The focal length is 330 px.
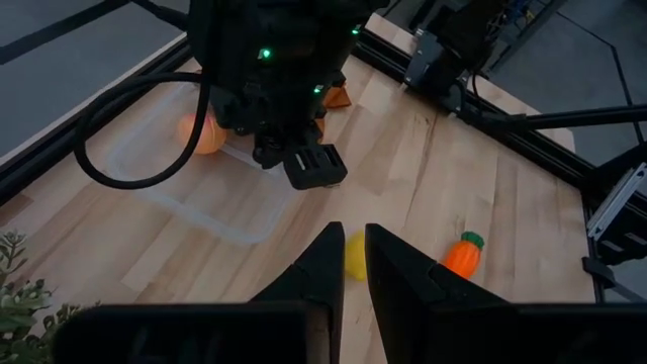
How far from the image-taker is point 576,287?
499mm

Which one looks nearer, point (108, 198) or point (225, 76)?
point (225, 76)

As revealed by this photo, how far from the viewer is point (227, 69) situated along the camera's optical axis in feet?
0.718

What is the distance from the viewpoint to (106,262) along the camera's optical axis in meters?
0.309

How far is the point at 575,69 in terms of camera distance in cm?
313.5

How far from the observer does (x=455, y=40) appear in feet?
1.689

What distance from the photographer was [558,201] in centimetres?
59.7

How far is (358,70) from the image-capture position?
0.601 metres

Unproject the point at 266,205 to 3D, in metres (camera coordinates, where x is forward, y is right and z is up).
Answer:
(0.396, -0.072, -0.025)

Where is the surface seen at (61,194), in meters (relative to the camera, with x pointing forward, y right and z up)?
(0.327, -0.267, -0.009)

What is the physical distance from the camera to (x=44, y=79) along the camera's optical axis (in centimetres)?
133.2

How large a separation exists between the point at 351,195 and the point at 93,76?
4.945ft

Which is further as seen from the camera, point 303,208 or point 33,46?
point 33,46

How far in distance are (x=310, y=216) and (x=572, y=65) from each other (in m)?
3.853

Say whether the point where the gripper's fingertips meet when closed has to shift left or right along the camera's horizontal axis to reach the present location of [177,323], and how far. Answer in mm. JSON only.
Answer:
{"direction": "left", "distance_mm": 26}

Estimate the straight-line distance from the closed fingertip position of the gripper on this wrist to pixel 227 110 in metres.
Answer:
0.191

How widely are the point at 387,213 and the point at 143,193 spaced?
0.991 ft

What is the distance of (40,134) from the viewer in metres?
0.339

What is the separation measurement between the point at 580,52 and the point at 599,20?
1.224 metres

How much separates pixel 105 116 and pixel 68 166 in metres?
0.072

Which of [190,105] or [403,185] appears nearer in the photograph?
[190,105]

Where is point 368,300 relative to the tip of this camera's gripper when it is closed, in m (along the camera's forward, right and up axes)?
(0.268, 0.039, -0.114)

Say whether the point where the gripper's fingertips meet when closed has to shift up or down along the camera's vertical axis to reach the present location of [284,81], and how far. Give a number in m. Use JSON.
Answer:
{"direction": "up", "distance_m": 0.100}

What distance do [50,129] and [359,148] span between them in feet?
1.238

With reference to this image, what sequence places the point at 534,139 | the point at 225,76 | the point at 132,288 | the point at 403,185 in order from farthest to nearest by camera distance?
the point at 534,139 > the point at 403,185 > the point at 132,288 > the point at 225,76

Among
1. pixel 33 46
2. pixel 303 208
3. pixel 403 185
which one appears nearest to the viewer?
pixel 303 208

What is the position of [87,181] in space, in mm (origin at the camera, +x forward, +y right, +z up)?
(342, -252, 4)
